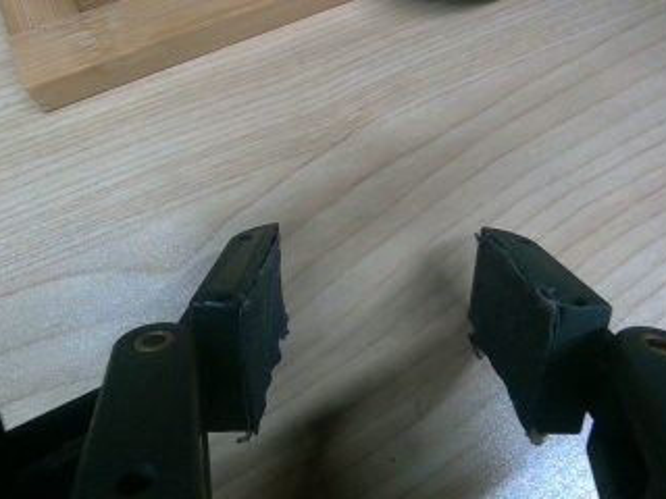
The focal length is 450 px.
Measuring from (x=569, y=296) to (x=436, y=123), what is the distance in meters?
0.075

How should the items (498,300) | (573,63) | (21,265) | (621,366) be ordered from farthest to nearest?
(573,63), (21,265), (498,300), (621,366)

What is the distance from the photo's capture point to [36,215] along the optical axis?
0.118m

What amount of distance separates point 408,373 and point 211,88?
9.8 centimetres

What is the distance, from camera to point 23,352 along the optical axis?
0.105 m

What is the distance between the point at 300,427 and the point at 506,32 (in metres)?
0.133

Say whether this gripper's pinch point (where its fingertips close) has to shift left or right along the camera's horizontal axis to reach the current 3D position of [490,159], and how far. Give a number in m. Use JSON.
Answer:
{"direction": "right", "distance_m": 0.033}

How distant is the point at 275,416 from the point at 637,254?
0.099 m

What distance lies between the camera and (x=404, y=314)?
10.9 centimetres

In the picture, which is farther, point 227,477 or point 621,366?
point 227,477

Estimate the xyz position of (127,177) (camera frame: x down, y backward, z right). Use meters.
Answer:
(-0.019, -0.122, -0.055)

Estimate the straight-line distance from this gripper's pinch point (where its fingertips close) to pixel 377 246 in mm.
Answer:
9

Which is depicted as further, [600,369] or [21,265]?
[21,265]

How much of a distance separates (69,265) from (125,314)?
2.1 cm

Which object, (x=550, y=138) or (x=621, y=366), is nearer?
(x=621, y=366)

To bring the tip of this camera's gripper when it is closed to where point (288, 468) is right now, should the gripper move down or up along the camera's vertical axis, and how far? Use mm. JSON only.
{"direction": "down", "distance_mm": 39}

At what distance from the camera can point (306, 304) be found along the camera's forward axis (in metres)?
0.110

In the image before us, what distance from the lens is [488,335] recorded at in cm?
9.1

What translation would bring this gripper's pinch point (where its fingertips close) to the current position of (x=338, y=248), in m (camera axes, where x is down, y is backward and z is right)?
(-0.008, -0.002, -0.009)

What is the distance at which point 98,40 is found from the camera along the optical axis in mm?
127

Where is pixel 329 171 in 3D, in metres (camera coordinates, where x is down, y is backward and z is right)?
(-0.021, -0.123, -0.001)

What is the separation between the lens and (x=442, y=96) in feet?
0.437

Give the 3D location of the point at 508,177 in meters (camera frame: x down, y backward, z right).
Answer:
(-0.020, -0.123, 0.048)

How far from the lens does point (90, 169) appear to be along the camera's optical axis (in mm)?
123

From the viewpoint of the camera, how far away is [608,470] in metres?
0.063

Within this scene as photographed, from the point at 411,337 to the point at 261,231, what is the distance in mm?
43

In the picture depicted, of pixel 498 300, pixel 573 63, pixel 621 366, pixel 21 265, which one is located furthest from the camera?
pixel 573 63
